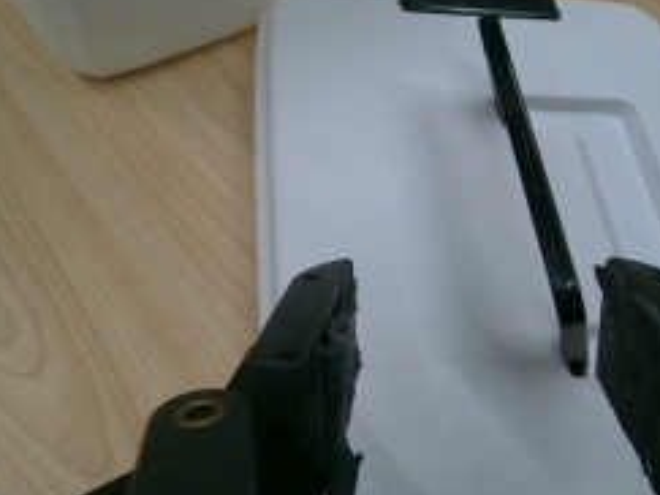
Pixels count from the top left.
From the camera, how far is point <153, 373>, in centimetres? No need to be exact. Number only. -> 18
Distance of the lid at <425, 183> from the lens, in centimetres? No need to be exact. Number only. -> 20
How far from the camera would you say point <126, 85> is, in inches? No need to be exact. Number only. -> 9
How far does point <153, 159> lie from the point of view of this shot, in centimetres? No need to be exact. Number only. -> 22
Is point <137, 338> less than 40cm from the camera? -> Yes.
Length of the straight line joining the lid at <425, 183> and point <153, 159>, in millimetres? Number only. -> 98
